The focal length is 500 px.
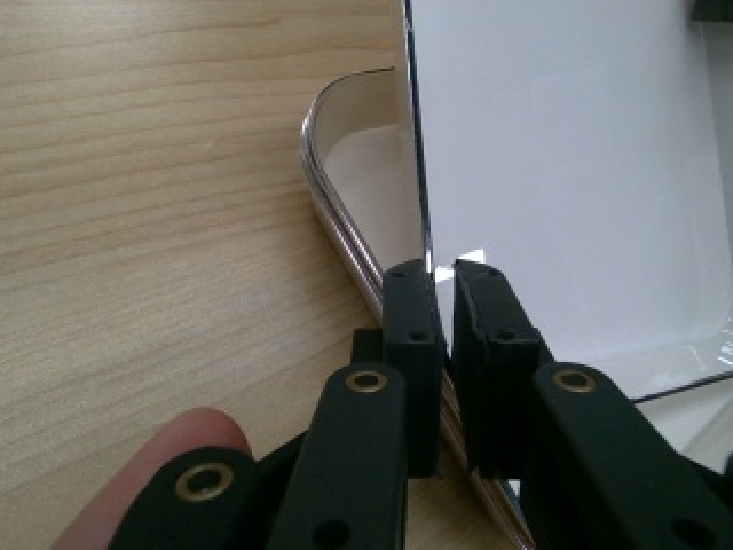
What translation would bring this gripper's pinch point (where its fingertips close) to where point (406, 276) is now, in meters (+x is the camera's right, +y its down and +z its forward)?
(-0.008, -0.007, -0.013)

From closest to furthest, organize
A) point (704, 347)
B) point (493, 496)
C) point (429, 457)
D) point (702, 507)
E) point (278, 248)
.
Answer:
point (702, 507) < point (429, 457) < point (493, 496) < point (278, 248) < point (704, 347)

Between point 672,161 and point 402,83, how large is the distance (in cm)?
11.6

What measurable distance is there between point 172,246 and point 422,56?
0.278 feet

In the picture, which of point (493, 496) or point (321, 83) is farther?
point (321, 83)

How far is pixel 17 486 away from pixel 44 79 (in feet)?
0.345

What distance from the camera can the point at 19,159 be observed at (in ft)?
0.422

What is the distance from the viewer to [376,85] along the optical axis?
0.555ft

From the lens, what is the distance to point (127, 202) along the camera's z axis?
0.435ft

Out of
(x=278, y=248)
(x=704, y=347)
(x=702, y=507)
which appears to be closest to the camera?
(x=702, y=507)

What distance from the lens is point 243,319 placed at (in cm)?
12.9

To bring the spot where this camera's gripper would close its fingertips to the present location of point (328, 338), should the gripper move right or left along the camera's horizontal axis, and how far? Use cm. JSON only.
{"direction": "left", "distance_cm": 2.6}

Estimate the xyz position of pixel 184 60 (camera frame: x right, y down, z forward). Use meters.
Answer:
(-0.057, -0.068, 0.160)

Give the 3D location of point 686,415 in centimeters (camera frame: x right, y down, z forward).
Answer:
(11.0, 4.9, 16.4)

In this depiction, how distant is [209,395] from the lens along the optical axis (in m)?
0.119

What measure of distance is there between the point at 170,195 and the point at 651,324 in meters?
0.161

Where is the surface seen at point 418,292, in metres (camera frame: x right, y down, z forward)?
(0.010, 0.003, 0.093)

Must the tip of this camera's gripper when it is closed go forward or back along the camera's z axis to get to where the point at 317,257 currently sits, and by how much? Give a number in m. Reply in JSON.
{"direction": "forward", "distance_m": 0.032}

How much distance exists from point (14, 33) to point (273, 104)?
0.235 feet

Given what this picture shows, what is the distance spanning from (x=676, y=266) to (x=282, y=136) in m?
0.146

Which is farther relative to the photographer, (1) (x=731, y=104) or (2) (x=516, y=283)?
(1) (x=731, y=104)

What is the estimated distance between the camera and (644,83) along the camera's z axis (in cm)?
17.2

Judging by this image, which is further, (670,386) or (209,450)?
(670,386)

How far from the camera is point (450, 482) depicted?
0.416ft

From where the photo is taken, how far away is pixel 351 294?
0.469 ft

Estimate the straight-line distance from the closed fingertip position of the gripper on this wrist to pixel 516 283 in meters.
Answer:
0.047

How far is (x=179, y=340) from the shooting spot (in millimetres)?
122
